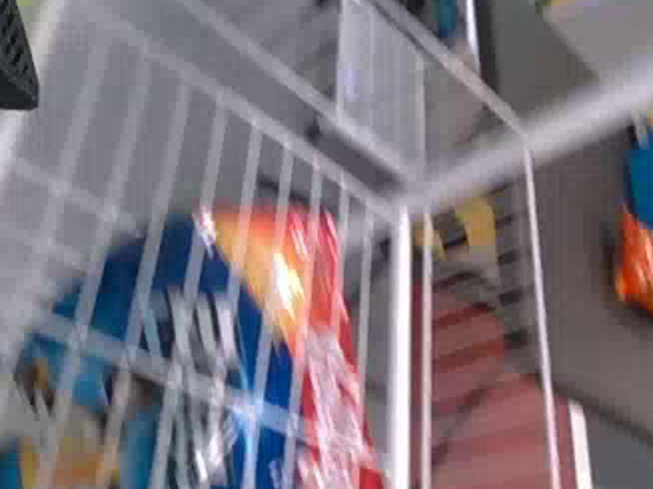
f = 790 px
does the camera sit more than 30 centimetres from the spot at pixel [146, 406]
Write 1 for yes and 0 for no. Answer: 1
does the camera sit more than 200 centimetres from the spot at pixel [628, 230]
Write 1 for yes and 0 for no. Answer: 0
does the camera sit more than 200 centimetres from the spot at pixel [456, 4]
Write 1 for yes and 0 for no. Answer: 1
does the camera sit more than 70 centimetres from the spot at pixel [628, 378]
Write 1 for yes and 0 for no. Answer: 1
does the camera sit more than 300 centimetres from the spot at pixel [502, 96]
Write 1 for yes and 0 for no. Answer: 0
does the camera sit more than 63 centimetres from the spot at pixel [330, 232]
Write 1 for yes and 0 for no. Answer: 0
